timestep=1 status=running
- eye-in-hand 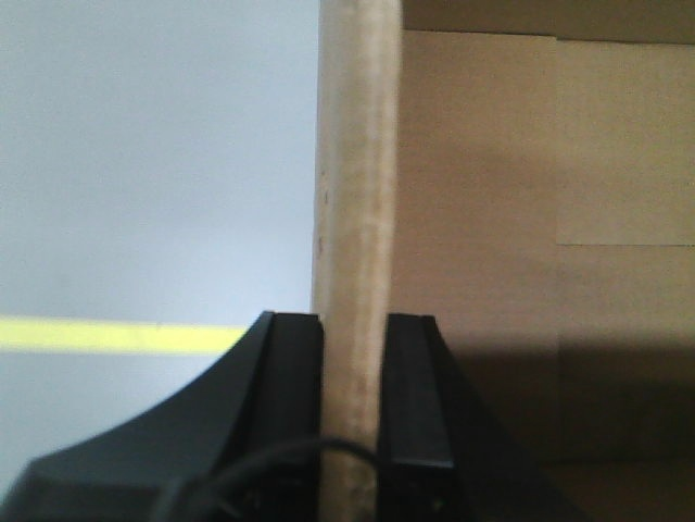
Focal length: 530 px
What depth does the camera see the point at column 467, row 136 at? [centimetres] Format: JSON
{"value_cm": 31.2}
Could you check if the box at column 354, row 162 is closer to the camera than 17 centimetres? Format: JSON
{"value": true}
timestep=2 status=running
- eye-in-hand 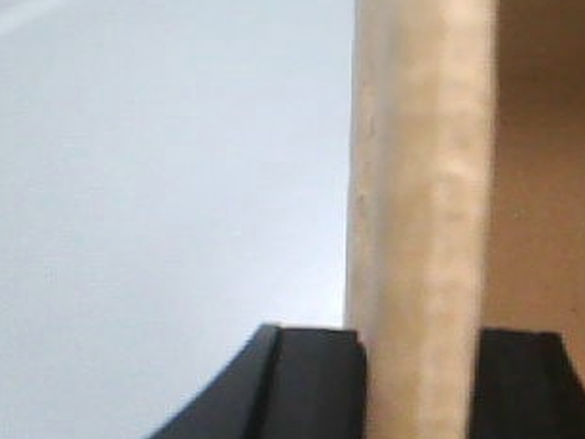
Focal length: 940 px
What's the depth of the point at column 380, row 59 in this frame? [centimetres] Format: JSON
{"value_cm": 10.2}
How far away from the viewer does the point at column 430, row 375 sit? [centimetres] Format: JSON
{"value_cm": 9.4}
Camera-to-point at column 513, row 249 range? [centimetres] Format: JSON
{"value_cm": 32.2}
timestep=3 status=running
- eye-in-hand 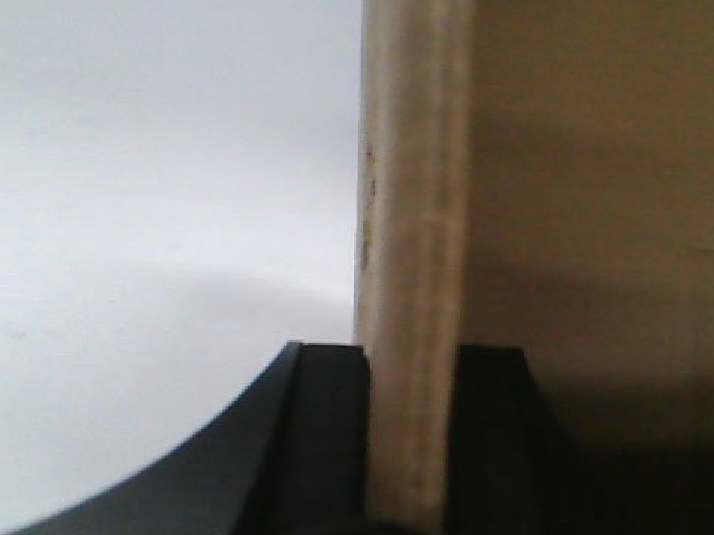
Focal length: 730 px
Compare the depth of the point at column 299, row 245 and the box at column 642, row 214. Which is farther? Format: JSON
{"value": "point at column 299, row 245"}
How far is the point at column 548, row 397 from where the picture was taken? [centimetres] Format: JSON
{"value_cm": 30.4}
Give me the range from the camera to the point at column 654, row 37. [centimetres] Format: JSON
{"value_cm": 31.3}
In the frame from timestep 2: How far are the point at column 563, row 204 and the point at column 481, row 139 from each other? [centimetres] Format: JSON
{"value_cm": 23.6}
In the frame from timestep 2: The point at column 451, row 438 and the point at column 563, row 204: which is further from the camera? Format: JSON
{"value": "point at column 563, row 204"}
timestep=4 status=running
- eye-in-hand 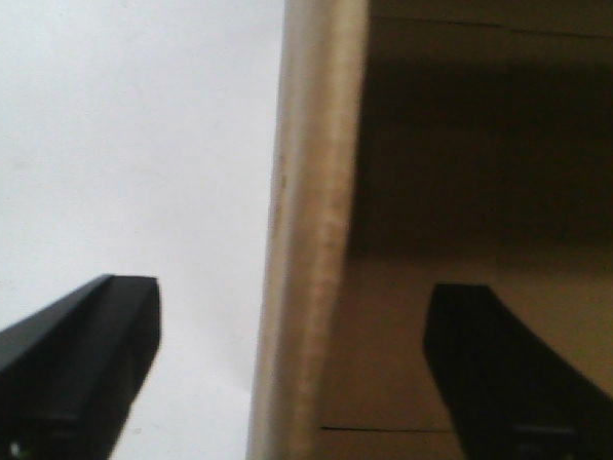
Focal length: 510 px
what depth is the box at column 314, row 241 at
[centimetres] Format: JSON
{"value_cm": 7.3}
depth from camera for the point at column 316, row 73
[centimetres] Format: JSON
{"value_cm": 9.7}
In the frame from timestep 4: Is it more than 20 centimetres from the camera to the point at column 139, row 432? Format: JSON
{"value": true}
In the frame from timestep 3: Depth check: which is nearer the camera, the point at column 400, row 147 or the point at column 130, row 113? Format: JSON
{"value": "point at column 400, row 147"}
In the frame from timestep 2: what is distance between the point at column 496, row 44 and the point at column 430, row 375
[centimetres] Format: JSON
{"value_cm": 25.0}
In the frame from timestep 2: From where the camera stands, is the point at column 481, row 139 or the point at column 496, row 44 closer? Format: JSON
{"value": "point at column 481, row 139"}
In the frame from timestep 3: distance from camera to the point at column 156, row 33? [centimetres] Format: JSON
{"value_cm": 39.7}
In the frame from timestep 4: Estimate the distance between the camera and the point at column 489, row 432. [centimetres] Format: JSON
{"value_cm": 8.7}
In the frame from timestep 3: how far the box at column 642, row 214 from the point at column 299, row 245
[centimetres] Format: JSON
{"value_cm": 17.4}
